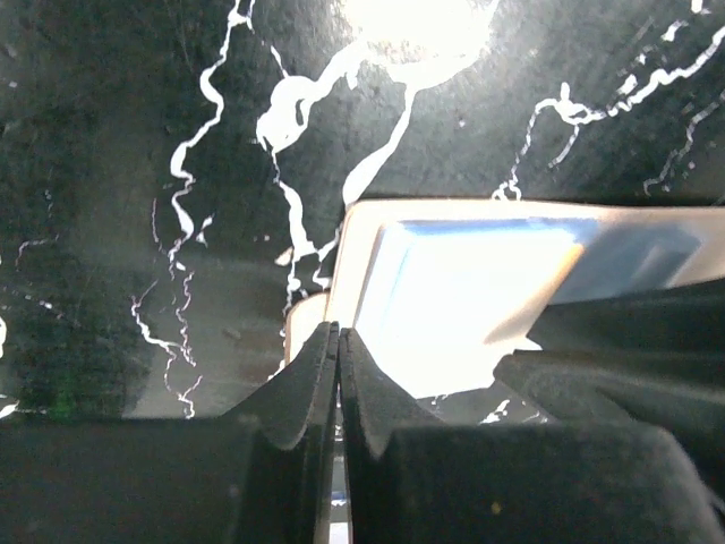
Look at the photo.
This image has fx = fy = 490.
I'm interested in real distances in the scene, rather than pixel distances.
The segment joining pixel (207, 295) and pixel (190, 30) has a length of 8.5 cm.
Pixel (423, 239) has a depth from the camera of 14.8 cm.
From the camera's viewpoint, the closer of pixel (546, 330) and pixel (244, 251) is pixel (244, 251).
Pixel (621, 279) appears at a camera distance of 18.6 cm.
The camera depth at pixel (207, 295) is 16.0 cm.
